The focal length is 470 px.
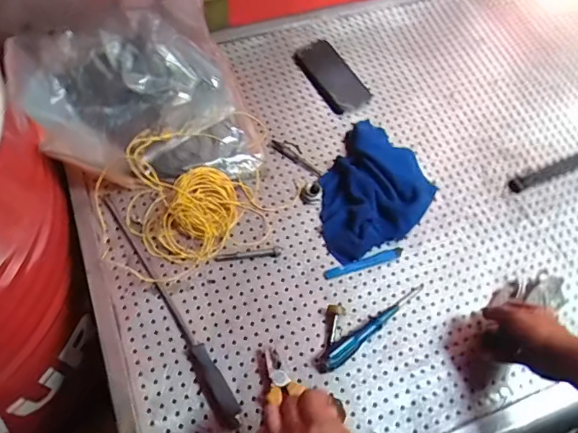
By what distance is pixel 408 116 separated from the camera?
914 mm

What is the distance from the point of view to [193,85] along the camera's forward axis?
834mm

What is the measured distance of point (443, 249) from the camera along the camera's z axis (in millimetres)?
784

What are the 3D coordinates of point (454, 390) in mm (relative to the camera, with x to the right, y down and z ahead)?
(228, 240, 663)

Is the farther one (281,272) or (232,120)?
(232,120)

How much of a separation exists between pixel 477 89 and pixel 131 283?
2.595 ft

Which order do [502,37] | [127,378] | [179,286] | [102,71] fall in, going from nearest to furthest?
[127,378] → [179,286] → [102,71] → [502,37]

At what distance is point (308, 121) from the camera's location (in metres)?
0.87

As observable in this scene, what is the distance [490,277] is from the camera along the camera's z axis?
773 millimetres

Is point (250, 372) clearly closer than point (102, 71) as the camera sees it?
Yes

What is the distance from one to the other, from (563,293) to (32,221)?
815 mm

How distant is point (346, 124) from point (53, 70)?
1.710ft

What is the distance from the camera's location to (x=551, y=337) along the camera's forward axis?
22.89 inches

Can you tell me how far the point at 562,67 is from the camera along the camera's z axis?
1131 mm

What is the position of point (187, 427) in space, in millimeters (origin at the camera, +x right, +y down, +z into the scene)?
(-131, 271, 603)

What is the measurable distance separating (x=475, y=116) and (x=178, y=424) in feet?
2.58

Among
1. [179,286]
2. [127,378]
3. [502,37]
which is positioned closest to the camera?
[127,378]

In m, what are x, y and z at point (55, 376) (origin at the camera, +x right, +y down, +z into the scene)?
(-0.395, 0.271, 0.783)

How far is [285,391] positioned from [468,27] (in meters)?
0.88

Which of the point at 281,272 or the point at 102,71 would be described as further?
the point at 102,71

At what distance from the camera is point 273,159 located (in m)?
0.82

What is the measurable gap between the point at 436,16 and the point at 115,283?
0.90 metres

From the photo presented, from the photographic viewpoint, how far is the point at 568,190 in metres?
0.90
